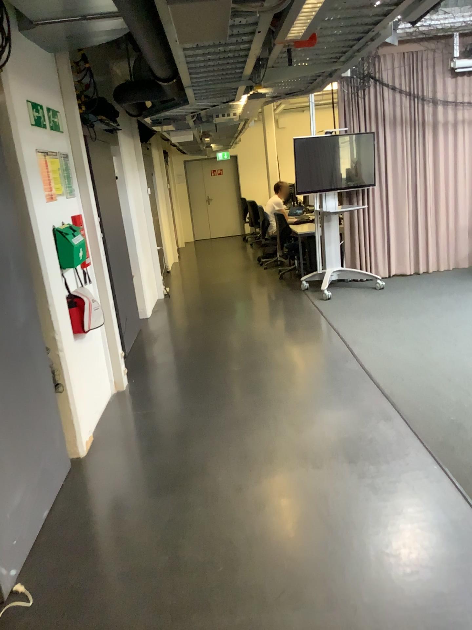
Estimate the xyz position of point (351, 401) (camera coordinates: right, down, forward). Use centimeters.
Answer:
(80, 63, 356)

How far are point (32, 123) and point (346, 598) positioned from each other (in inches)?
113

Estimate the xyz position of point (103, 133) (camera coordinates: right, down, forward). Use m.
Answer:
(-1.19, -1.58, 4.71)

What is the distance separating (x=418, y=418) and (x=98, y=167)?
3.28 meters

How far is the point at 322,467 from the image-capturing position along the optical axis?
2.81 meters

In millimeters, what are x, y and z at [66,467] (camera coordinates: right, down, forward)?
(-973, 920, 3010)

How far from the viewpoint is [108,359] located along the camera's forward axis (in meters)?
4.01

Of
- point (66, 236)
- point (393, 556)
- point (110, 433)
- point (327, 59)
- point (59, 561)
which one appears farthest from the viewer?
point (110, 433)

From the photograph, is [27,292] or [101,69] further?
[101,69]

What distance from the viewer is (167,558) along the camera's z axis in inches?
88.8

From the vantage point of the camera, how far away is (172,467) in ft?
9.73

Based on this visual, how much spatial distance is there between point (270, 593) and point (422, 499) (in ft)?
2.94

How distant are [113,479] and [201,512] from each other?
0.64 metres

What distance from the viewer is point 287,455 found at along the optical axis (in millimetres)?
2967

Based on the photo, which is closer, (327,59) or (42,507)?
(42,507)

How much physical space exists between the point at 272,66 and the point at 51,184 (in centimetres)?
149

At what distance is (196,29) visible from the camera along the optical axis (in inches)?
72.2

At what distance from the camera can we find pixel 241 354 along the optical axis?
4.72 metres

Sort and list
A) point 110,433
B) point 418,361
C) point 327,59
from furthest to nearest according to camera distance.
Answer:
point 418,361 → point 110,433 → point 327,59

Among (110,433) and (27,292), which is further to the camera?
(110,433)

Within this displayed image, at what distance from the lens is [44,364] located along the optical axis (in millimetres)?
2744

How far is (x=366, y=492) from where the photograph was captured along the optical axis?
2.56 m

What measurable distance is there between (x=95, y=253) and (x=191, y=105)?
1.32 m
